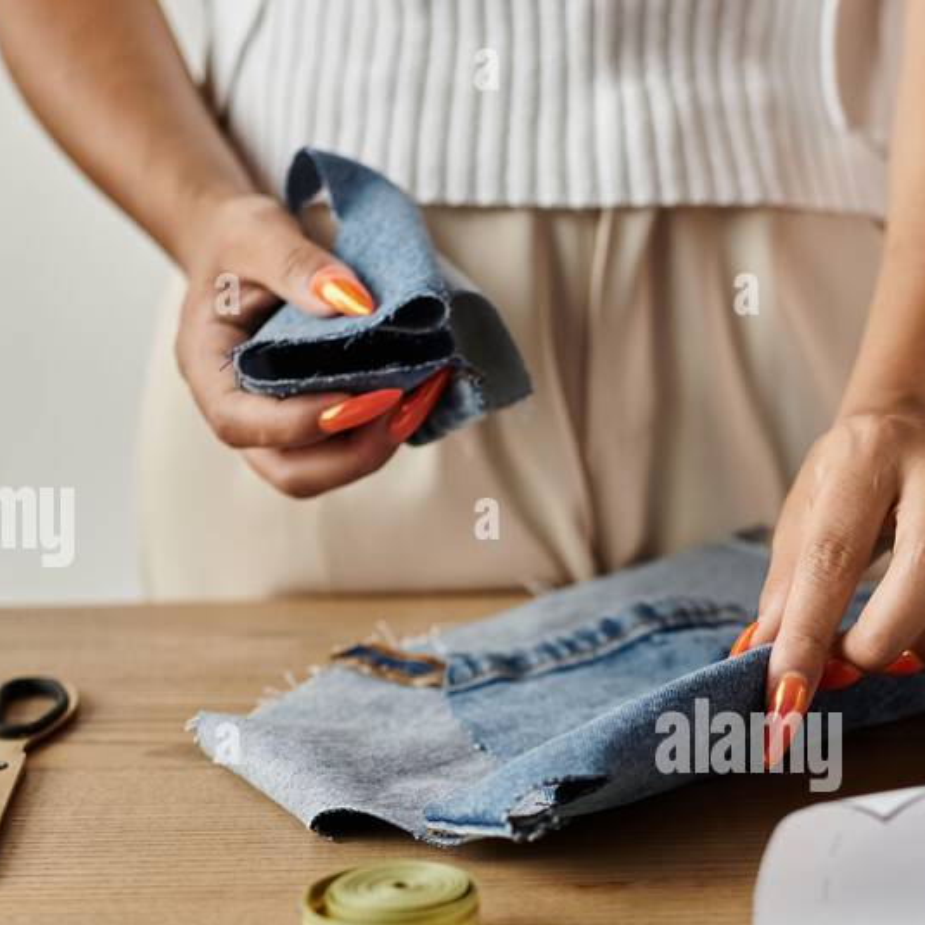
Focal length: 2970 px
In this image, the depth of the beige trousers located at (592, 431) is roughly 1.39 metres.
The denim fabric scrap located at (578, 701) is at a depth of 1.13 metres.
